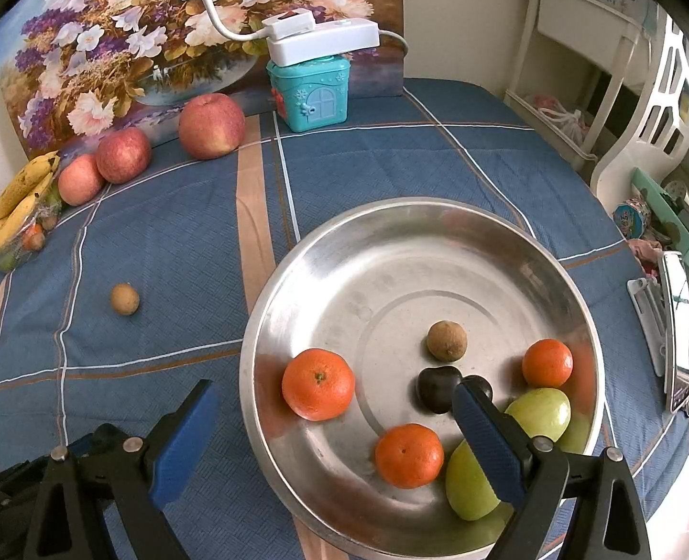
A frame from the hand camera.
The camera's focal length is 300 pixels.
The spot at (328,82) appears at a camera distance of 273mm.
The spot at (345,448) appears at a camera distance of 155mm.
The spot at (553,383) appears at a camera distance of 147mm.
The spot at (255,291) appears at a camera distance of 208mm.
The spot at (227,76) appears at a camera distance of 300mm.
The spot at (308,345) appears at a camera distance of 186mm.
